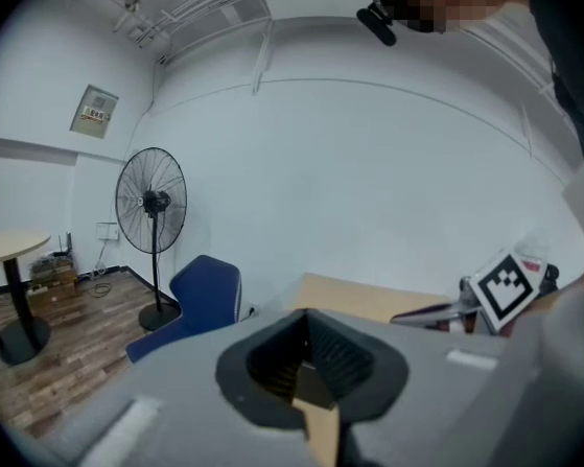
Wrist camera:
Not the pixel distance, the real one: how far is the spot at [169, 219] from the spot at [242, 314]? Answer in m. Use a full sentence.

The Euclidean distance from the spot at [169, 219] to the spot at [242, 314] measures 0.951 metres.

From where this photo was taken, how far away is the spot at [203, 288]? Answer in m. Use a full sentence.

Along the camera's viewing axis, the spot at [203, 288] is 0.705 metres out.

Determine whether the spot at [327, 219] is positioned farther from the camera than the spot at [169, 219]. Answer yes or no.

no

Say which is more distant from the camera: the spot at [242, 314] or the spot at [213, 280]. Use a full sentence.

Of the spot at [242, 314] and the spot at [213, 280], the one with the larger depth is the spot at [242, 314].

